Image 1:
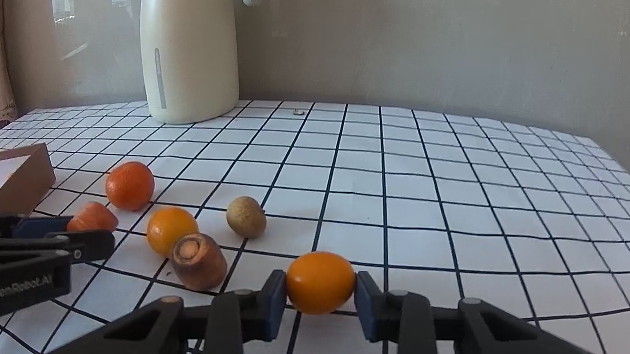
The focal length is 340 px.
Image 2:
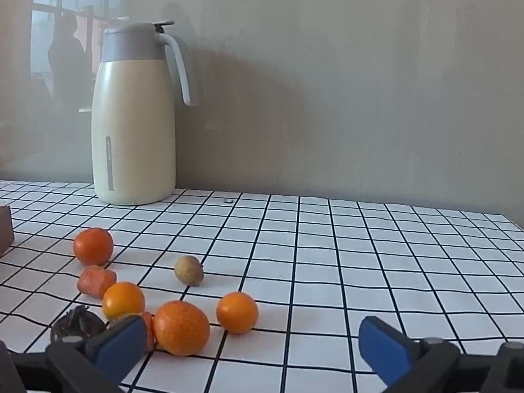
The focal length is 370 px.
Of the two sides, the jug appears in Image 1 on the left.
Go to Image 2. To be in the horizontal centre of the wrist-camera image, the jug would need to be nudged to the right.
